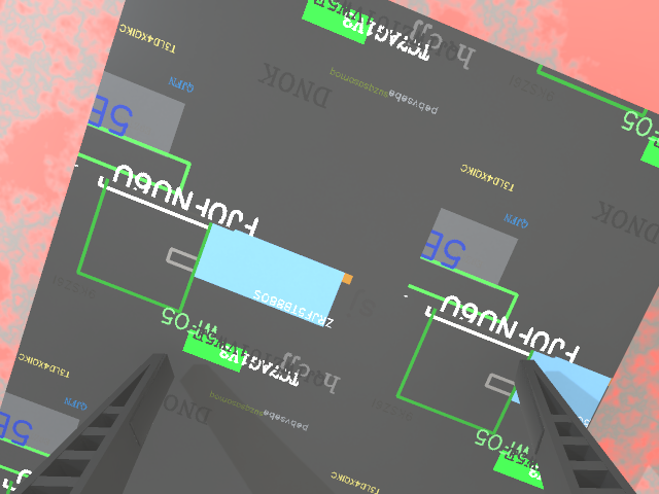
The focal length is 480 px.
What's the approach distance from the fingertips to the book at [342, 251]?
0.7 inches

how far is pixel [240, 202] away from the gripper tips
2.0 inches

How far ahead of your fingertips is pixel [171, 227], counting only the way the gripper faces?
0.8 inches

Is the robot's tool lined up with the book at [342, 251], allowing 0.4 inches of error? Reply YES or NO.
NO

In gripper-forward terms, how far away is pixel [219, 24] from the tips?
1.6 inches

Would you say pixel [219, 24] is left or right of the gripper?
left

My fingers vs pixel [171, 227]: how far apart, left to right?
left: 1.8 inches

